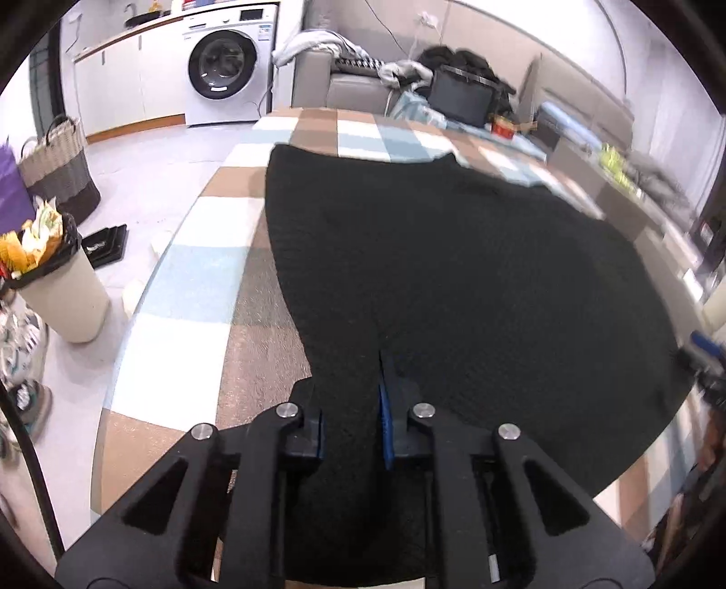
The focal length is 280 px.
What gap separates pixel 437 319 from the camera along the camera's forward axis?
0.561 feet

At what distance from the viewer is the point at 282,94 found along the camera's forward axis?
62.15 inches

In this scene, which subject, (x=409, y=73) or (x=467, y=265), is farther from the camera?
(x=409, y=73)

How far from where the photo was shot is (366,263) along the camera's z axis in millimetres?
190

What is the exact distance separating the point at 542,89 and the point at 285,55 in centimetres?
258.6

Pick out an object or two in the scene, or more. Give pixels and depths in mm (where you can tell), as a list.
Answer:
- full waste bin (59, 290)
- black knitted garment (454, 272): 202 mm
- woven basket (59, 168)
- checked tablecloth (195, 281): 183 mm

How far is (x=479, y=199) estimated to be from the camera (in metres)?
0.287

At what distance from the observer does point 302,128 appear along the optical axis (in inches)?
16.08

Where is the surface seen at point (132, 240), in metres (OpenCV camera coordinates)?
(-0.960, -0.199, 0.914)

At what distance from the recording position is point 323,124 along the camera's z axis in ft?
1.416

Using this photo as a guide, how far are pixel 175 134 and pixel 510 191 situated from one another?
234.4 centimetres

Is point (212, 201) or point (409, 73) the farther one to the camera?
point (409, 73)

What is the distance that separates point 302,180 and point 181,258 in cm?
12.9

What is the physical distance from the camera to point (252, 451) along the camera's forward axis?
0.212 ft

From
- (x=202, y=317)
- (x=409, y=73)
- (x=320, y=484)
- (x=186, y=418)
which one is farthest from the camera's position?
(x=409, y=73)

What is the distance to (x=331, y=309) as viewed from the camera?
15.8cm

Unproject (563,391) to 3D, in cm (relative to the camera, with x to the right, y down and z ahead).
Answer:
(14.6, 7.4, 14.7)

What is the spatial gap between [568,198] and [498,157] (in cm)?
18.6
